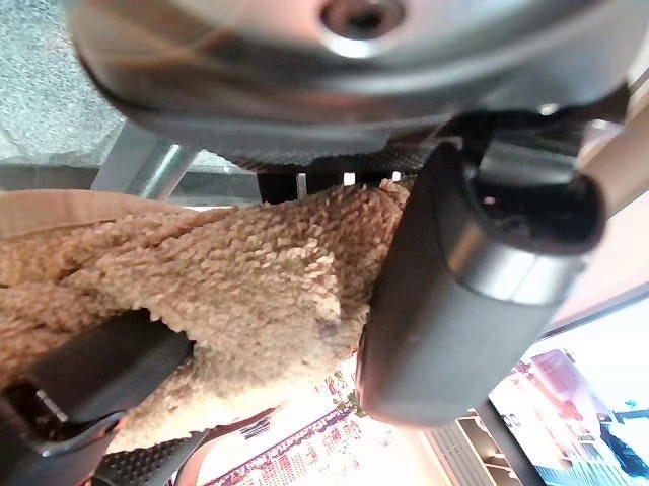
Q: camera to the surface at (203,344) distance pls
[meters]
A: 0.084 meters
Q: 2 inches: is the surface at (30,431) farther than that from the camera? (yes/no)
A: Yes
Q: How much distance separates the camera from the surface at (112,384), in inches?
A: 3.0 inches
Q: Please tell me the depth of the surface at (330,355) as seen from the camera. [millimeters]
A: 83 millimeters
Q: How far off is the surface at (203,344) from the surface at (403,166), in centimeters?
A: 7.1 centimeters
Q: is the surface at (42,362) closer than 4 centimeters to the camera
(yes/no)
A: No
